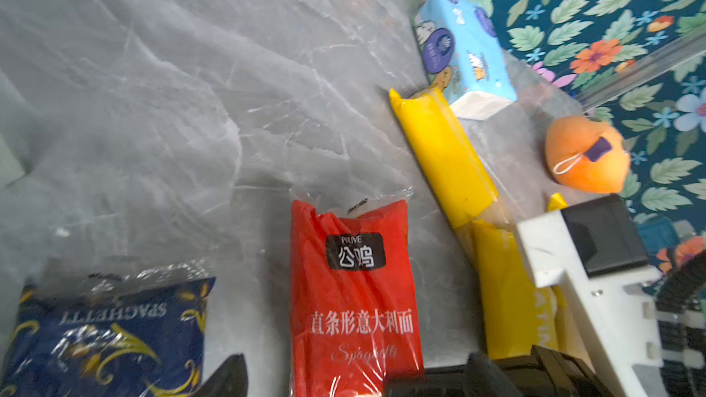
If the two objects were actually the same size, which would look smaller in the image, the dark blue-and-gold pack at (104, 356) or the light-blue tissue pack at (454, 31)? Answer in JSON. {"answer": "the light-blue tissue pack"}
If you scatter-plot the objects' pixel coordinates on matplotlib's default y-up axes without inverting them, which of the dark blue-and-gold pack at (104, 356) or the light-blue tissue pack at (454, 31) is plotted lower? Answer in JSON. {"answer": "the light-blue tissue pack"}
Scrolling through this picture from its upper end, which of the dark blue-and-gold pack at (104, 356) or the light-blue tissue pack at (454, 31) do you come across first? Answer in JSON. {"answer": "the light-blue tissue pack"}
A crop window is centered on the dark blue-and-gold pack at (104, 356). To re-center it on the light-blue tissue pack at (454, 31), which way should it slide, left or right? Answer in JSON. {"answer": "right"}
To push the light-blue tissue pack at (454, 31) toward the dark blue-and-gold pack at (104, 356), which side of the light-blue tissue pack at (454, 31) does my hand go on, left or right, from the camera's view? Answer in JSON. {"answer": "right"}
